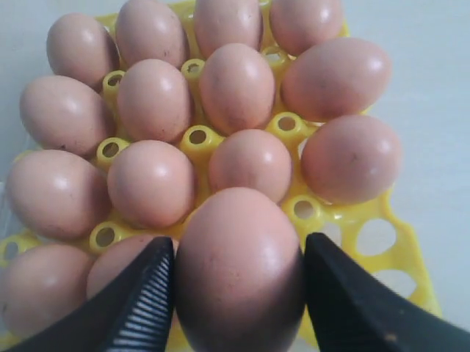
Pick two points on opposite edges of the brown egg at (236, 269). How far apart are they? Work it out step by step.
Real span ≈ 3.7 cm
Edges: (174, 269), (302, 269)
Span in pixels = 302 − 174 = 128 px
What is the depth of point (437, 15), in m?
0.28
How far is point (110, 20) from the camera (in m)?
0.25
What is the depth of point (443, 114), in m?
0.24
